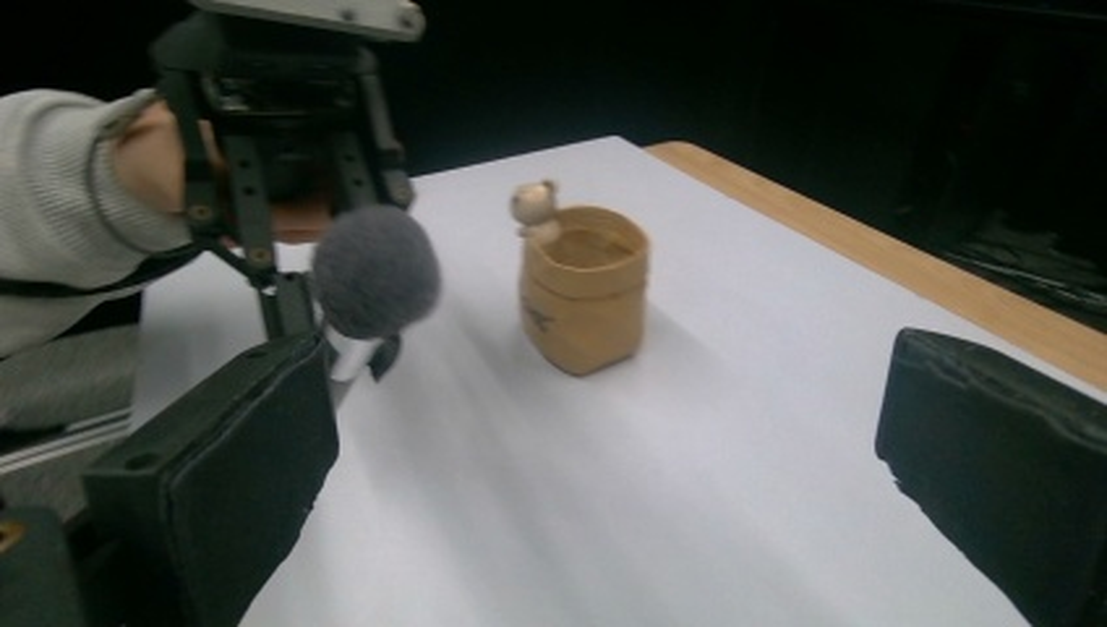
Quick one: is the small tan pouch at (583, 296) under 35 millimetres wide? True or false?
False.

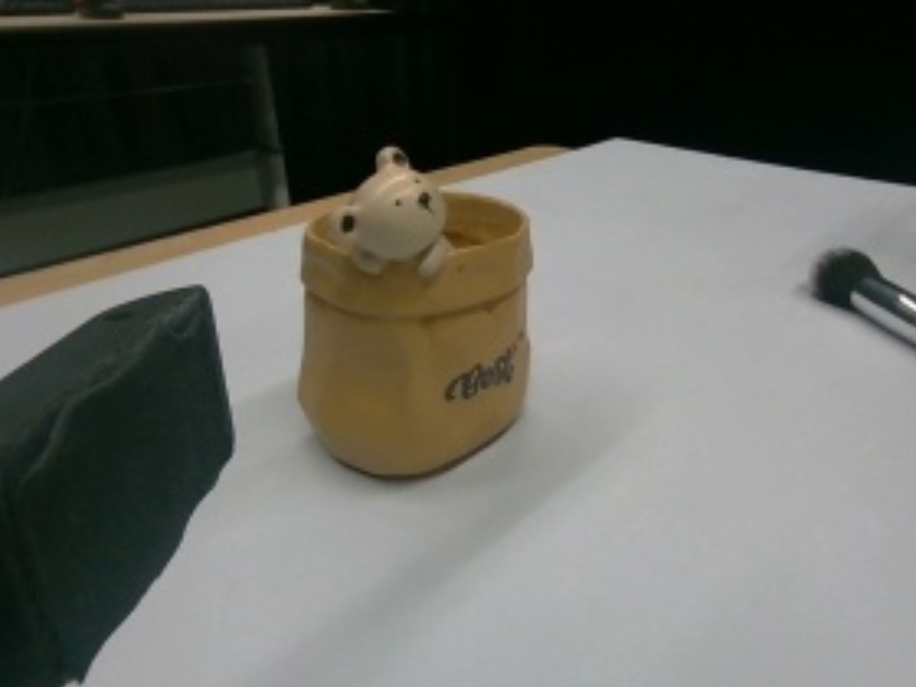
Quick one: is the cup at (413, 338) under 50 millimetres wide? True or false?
False.

